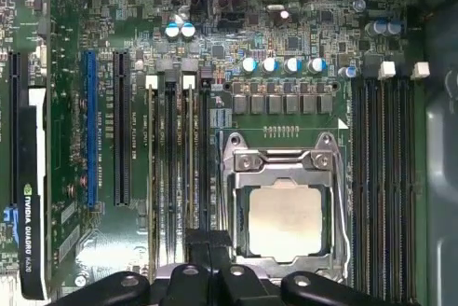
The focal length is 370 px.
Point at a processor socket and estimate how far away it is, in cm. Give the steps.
Position in the image: (283, 210)
Opposite edges: (222, 206), (343, 206)
Apparent span = 343 − 222 = 121 px
Physical span ≈ 7.4 cm
Depth = focal length × physical span ÷ apparent span = 370 × 7.4 ÷ 121 = 22.6 cm
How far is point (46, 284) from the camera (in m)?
0.153
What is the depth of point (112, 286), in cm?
10.1
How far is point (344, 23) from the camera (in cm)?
22.6
